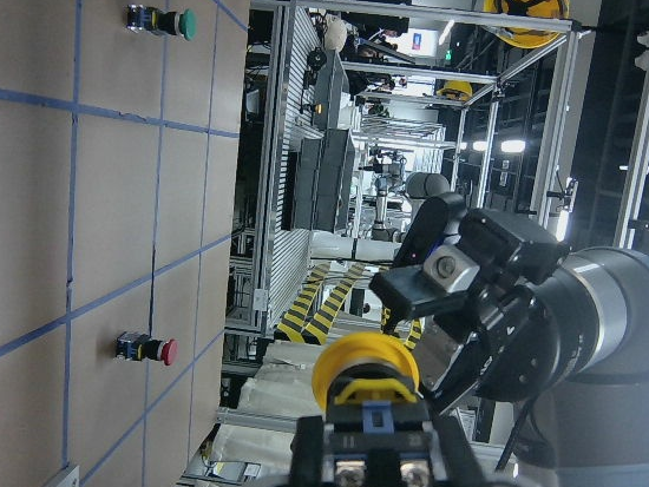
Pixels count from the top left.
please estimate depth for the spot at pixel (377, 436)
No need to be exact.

14 cm

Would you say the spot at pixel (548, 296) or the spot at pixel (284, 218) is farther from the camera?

the spot at pixel (284, 218)

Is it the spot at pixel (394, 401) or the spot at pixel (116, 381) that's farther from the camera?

the spot at pixel (116, 381)

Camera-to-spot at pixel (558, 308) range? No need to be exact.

30 cm

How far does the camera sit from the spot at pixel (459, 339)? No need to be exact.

28 cm

